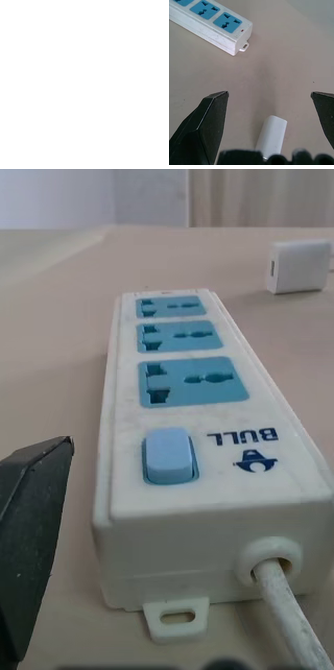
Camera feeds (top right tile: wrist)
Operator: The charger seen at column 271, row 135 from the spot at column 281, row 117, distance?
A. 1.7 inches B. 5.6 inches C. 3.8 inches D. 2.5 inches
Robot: A.
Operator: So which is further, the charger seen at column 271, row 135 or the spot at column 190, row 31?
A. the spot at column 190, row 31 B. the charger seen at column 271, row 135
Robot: A.
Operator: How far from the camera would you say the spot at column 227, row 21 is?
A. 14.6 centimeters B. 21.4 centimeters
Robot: B.
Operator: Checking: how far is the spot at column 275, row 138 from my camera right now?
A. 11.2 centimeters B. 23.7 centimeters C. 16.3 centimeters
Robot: C.
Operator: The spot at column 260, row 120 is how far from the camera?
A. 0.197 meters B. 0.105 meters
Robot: A.
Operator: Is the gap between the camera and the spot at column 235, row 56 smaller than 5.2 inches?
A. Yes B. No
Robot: B.
